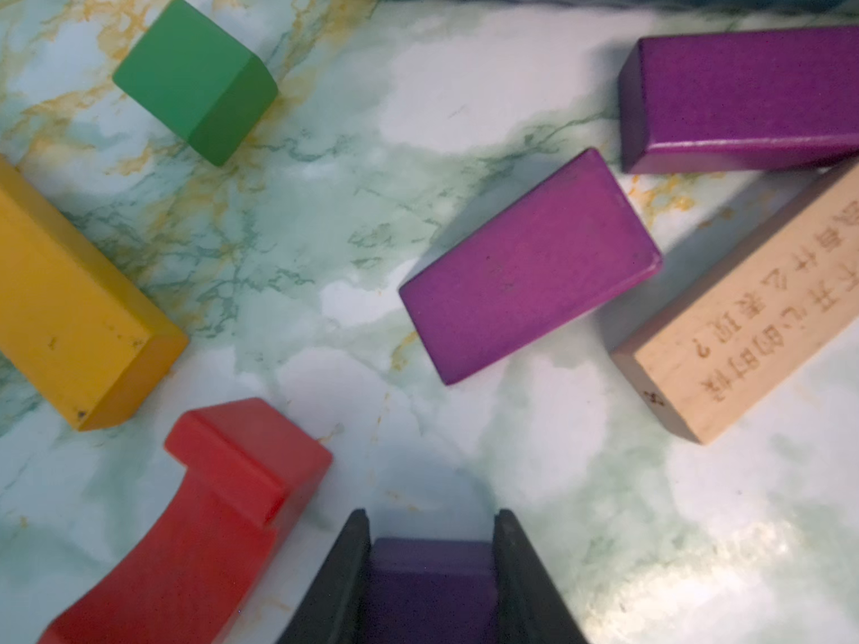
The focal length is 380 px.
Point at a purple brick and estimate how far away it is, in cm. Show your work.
Pixel: (565, 249)
Edge pixels: (419, 334), (630, 205)
Size in the image = sqrt((630 - 419)^2 + (334 - 205)^2) = 247 px
True size ≈ 5.7 cm
Depth = focal length * true size / size in the image = 380 * 5.7 / 247 = 8.8 cm
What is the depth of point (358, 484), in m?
0.10
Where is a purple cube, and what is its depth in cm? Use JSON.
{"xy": [768, 99], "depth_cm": 9.2}
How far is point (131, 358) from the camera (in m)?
0.10
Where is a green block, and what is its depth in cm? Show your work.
Pixel: (190, 73)
Edge pixels: (164, 123), (233, 38)
Size in the image = sqrt((233 - 164)^2 + (123 - 38)^2) = 109 px
True size ≈ 2.8 cm
Depth = focal length * true size / size in the image = 380 * 2.8 / 109 = 9.8 cm
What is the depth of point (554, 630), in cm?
6.1
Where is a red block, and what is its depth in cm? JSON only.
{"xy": [149, 624], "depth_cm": 8.2}
